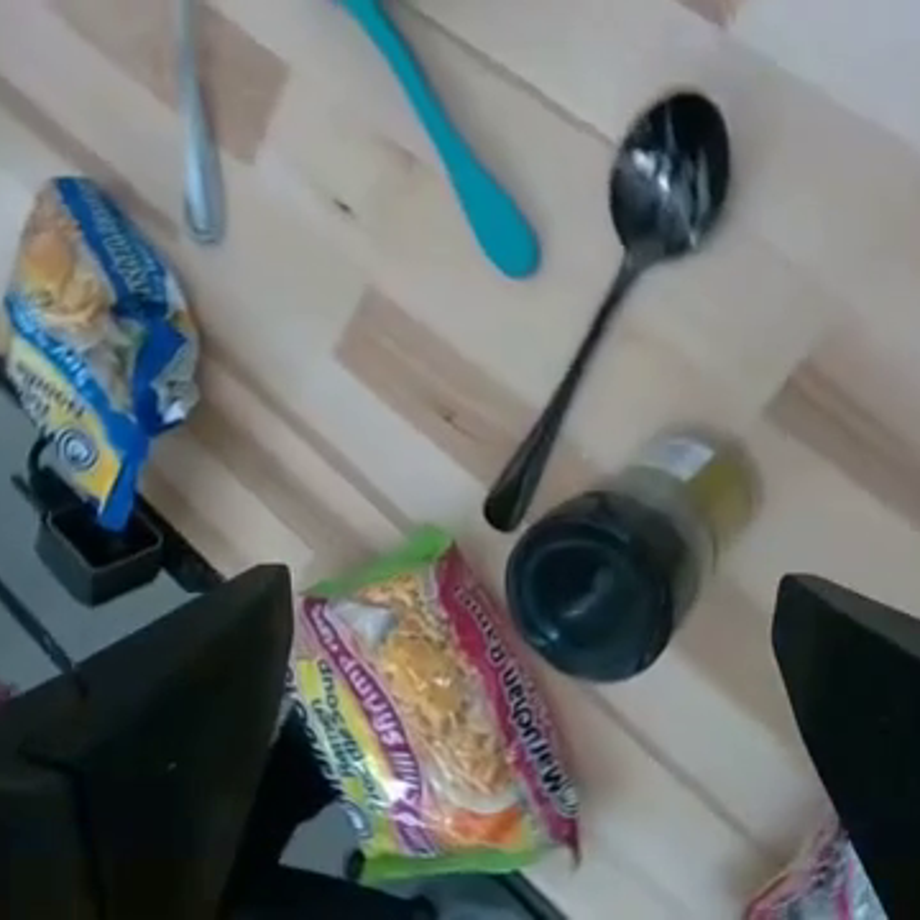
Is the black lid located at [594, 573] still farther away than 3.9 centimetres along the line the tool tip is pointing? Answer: yes
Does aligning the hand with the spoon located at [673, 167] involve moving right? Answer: yes
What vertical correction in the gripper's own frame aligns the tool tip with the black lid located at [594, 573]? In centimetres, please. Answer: Move the gripper 3.8 centimetres down.
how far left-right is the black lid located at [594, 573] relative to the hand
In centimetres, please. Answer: From here, 2.1 centimetres right.
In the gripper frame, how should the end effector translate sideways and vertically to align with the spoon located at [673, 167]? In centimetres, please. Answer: It's 5.3 centimetres right and 5.2 centimetres up.
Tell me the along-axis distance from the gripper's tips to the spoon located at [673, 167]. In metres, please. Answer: Estimated 0.167 metres.
